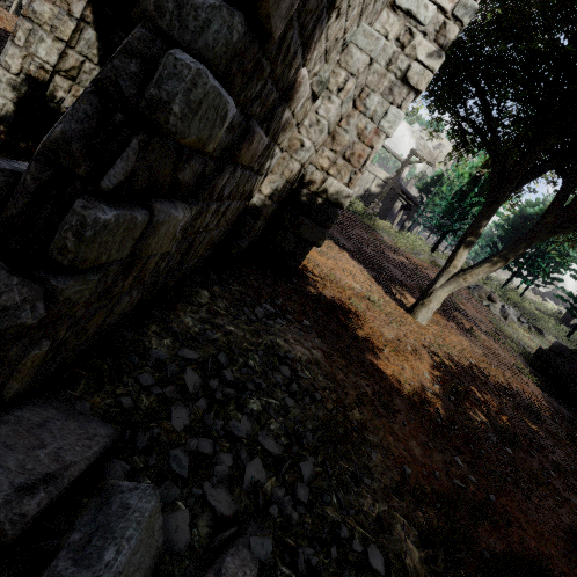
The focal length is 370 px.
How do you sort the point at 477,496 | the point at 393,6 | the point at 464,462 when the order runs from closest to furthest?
the point at 477,496, the point at 464,462, the point at 393,6

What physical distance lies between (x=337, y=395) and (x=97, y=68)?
616 cm

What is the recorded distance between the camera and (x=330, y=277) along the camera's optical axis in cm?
842

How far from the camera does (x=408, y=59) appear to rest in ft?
20.3

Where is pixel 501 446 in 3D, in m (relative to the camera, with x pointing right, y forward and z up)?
(3.36, 5.83, -2.47)

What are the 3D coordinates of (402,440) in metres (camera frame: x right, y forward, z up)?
(1.38, 4.49, -1.81)

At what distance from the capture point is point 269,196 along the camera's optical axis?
5.56 metres

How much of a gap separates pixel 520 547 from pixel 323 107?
230 inches

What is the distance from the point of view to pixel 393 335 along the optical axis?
7.13 metres

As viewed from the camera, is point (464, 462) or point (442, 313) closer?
point (464, 462)

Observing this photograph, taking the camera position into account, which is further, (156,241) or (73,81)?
(73,81)

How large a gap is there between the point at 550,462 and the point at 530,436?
0.60 metres

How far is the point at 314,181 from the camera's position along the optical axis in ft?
22.3

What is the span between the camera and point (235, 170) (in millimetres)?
3565

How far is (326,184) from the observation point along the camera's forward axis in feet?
22.0

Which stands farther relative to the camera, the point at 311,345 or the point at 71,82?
the point at 71,82

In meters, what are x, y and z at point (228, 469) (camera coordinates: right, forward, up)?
(-0.43, 2.85, -1.33)

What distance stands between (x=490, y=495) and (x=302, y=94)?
5176mm

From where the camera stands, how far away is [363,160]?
21.8ft

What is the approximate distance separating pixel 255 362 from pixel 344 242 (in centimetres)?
887

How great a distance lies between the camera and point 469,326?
36.4 ft

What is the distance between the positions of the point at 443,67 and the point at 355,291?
589 cm

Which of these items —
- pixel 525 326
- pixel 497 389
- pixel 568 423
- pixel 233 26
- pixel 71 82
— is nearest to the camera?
pixel 233 26
